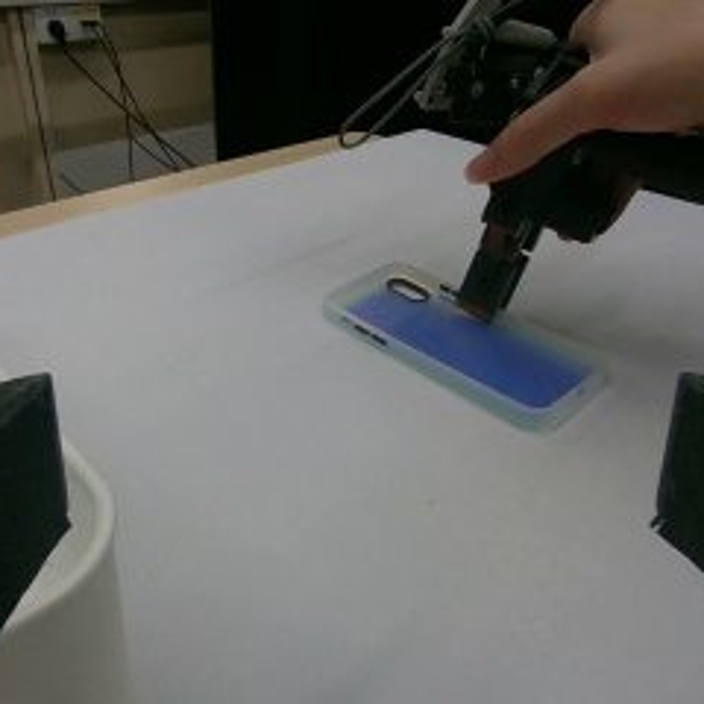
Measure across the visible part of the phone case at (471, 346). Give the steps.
True size ≈ 15.8 cm
Opposite edges: (348, 285), (584, 403)
Apparent size = √((584 - 348)² + (403 - 285)²) = 264 px
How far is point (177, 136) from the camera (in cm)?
186.5
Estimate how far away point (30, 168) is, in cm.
165.5
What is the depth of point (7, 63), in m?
1.493
